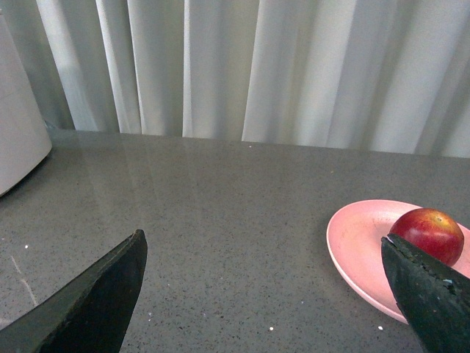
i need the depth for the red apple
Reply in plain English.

The red apple sits about 36 centimetres away.

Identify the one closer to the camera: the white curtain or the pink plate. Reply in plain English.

Closer: the pink plate

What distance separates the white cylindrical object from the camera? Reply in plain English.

The white cylindrical object sits about 56 centimetres away.

